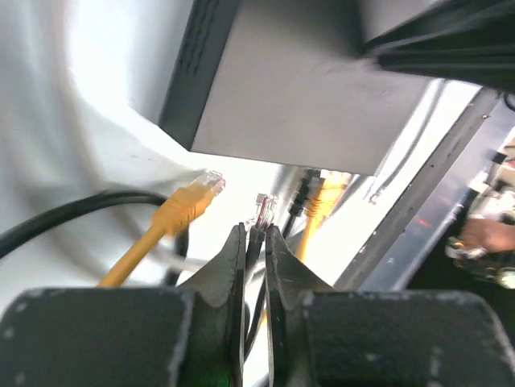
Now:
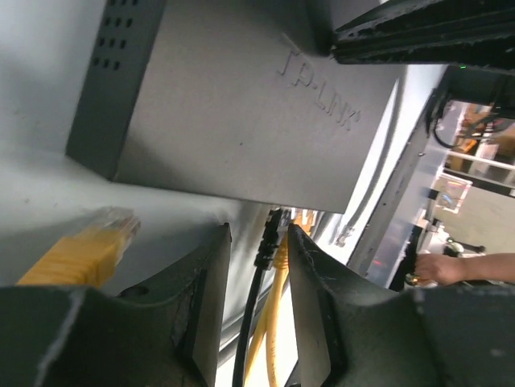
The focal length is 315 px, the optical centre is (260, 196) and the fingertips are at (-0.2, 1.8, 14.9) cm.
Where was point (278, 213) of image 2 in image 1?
[310, 173]
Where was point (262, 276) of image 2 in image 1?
[293, 221]
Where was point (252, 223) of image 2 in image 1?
[291, 178]
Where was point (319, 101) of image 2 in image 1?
[354, 82]
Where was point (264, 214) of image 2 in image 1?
[300, 172]
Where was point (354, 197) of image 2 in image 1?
[390, 161]
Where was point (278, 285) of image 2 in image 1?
[308, 230]
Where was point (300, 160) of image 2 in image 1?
[332, 132]
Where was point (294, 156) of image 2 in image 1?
[328, 128]
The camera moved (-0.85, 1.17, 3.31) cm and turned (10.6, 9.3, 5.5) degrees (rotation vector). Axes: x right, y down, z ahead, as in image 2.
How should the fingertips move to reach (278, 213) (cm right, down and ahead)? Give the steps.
In image 1: (310, 173)
Lens distortion: small, but the shift is too small to rely on once the turn is undone
Depth by eye ~ 15.9 cm
Right of the camera = (x - centre x) * depth / focal length = (278 - 260) * 15.9 / 315 = 0.9 cm
Down from the camera = (y - centre y) * depth / focal length = (213 - 196) * 15.9 / 315 = 0.9 cm
From the fingertips = (right, down, depth) - fingertips = (0.9, 0.9, 15.9) - (-0.2, 1.8, 14.9) = (1.1, -0.9, 1.0) cm
If I closed now, would that point be between the fingertips? maybe
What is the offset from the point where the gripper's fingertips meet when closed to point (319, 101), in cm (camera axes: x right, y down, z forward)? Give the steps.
In image 1: (354, 82)
Lens distortion: small
Without the rotation = (354, 82) rotated by (-10.6, -9.3, -5.5) degrees = (290, 142)
Parallax in y = 142 - 101 = 41 px
Pixels from centre = 142 - 196 = -54 px
Depth = (focal length * move down - pixels from centre * move ahead) / parallax = (315 * 1.17 - (-54) * 3.31) / 41 = (368.55 - (-178.74)) / 41 = 547.29 / 41 = 13.3 cm
Right of the camera = (x - centre x) * depth / focal length = (319 - 260) * 13.3 / 315 = 2.5 cm
Down from the camera = (y - centre y) * depth / focal length = (101 - 196) * 13.3 / 315 = -4.0 cm
From the fingertips = (right, down, depth) - fingertips = (2.5, -4.0, 13.3) - (-0.2, 1.8, 14.9) = (2.7, -5.8, -1.6) cm
If I closed now, would that point be between the fingertips? no
